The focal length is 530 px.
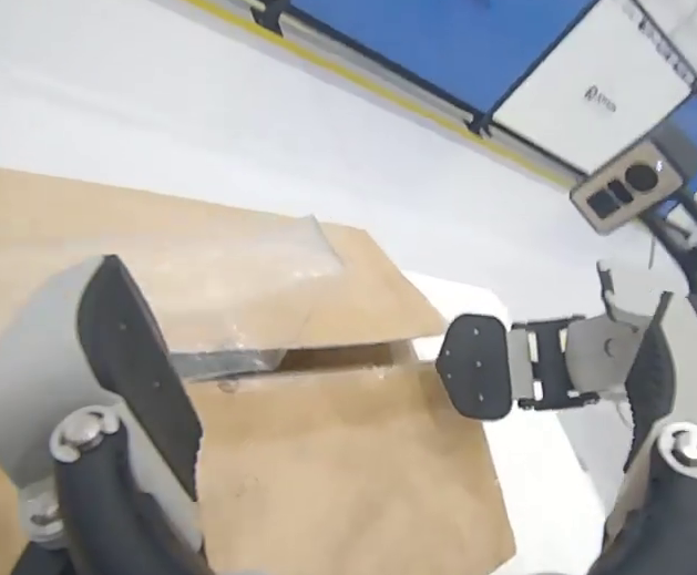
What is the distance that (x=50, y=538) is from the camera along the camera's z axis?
0.085 metres

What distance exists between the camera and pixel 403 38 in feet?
8.551

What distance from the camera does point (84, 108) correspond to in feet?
4.723

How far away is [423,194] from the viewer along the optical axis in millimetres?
2358

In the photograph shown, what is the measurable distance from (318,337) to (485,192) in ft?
8.899

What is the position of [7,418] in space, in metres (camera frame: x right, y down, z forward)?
(-0.054, 0.021, 0.086)

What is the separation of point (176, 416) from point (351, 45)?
2.755 meters

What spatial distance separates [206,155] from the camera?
1.627 meters

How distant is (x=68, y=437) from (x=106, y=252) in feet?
0.617

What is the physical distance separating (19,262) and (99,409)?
16.9cm

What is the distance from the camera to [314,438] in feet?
0.819

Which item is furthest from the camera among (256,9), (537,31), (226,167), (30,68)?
(537,31)

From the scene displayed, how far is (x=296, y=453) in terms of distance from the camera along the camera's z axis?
0.240 meters

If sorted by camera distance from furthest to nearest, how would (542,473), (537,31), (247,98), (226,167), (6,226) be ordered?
(537,31) > (247,98) > (226,167) > (542,473) > (6,226)

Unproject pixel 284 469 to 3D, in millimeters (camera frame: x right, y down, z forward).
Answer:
(-27, 78, 233)

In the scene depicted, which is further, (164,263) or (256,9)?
(256,9)

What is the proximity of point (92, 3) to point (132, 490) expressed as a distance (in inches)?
80.31

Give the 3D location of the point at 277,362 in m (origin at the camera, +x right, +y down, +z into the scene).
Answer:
(-0.034, 0.037, 0.266)

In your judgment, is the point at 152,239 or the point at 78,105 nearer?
the point at 152,239

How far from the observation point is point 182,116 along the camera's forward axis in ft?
5.454

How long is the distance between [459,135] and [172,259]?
3021mm

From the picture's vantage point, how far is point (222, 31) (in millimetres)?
2105

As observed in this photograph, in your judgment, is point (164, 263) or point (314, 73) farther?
point (314, 73)
